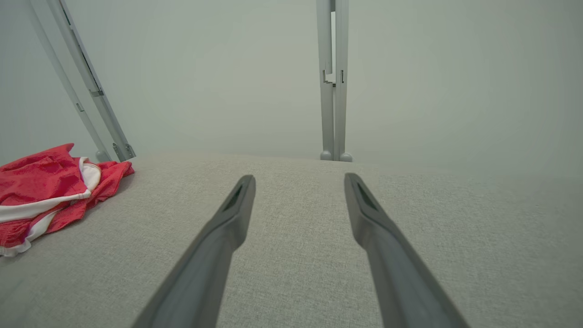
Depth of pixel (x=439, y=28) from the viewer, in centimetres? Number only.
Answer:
51.4
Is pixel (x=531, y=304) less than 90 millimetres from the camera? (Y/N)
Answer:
N.
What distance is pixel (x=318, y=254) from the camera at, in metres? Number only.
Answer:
0.259
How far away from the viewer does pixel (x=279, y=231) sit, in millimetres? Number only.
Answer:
296
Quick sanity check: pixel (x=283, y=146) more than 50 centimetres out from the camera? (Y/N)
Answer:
Y.
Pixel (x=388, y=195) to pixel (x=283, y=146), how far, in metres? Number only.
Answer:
0.526
